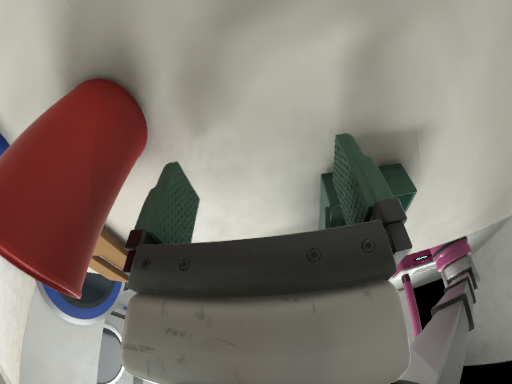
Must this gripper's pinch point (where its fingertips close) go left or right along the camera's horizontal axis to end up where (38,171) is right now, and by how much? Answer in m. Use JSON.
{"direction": "left", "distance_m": 0.093}

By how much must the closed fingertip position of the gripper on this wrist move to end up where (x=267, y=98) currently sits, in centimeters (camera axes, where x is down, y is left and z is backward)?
(-4.5, -0.6, 0.6)

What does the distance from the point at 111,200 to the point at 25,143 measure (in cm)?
6.1

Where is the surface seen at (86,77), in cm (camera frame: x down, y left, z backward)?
(-8.1, 12.0, -9.9)

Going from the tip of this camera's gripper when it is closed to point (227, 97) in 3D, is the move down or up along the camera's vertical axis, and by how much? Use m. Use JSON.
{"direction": "up", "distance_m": 0.046}

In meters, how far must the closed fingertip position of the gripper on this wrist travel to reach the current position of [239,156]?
0.04

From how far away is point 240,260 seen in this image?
6.5cm

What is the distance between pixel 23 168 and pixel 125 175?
0.07m

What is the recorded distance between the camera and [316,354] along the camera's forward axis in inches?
1.60

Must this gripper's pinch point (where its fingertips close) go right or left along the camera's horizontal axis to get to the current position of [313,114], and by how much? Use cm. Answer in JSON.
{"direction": "right", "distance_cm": 3.7}

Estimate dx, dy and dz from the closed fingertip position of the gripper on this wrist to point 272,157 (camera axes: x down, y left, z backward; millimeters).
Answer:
(-13, -11, -30)

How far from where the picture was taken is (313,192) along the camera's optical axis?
0.19 metres

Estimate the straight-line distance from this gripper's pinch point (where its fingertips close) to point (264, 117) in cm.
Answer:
3.6

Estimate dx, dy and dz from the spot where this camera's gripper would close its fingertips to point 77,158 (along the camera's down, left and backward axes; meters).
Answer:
(-0.002, 0.086, 0.057)

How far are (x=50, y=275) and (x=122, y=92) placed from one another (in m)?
0.12

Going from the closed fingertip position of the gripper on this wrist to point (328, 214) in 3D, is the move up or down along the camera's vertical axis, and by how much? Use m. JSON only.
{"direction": "down", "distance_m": 0.030}

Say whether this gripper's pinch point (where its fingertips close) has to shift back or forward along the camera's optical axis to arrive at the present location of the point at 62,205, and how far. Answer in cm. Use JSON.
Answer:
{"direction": "back", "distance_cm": 6.8}

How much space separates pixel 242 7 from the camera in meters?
0.08

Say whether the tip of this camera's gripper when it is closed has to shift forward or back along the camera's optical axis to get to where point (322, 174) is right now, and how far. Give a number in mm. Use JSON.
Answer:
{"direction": "forward", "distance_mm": 40}

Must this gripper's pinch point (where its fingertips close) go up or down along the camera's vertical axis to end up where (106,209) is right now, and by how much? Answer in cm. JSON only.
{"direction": "down", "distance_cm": 2.4}
